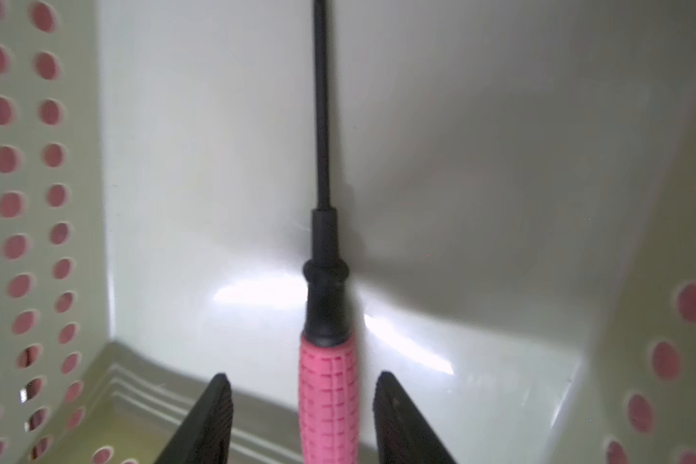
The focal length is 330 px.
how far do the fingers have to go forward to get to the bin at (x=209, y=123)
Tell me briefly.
Looks like 5.7 cm.
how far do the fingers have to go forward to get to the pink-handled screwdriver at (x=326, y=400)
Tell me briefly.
Looks like 1.2 cm.
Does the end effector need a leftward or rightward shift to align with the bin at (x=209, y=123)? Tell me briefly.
Left for the bin at (x=209, y=123).
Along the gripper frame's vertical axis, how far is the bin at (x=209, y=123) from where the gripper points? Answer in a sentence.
Go 6.1 cm up.
